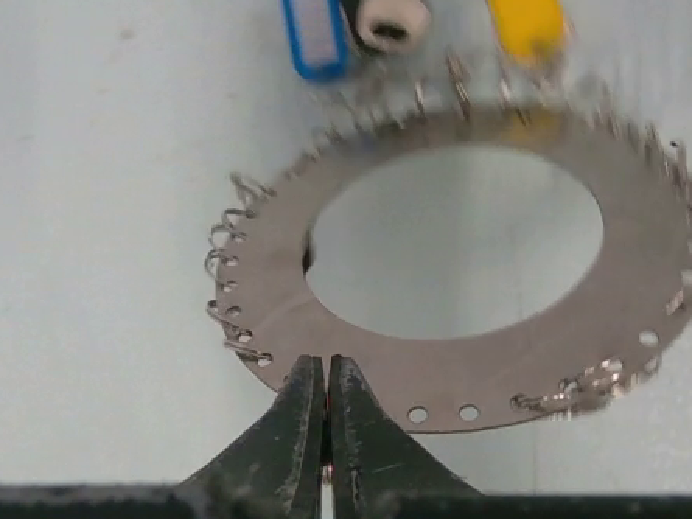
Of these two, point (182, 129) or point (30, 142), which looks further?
point (30, 142)

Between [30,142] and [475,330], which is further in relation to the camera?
[30,142]

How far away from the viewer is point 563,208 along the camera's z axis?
0.801 feet

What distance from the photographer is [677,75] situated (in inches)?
9.05

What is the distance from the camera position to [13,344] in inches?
12.82

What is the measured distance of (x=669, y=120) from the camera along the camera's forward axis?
23.2cm

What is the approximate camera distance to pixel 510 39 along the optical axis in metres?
0.238

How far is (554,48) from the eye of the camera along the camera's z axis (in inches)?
9.43

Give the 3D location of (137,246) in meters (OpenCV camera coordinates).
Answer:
(-0.094, -0.006, 0.299)

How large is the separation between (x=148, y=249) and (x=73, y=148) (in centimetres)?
5.9

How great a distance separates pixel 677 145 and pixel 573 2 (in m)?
0.061

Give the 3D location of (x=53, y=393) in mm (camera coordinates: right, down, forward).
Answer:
(-143, 66, 321)

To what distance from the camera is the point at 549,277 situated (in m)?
0.247

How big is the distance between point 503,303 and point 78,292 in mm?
194

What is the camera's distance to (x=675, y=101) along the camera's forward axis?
231 mm

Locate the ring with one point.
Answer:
(661, 252)

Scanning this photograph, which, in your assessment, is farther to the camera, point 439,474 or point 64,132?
point 64,132

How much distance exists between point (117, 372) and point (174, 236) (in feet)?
0.236
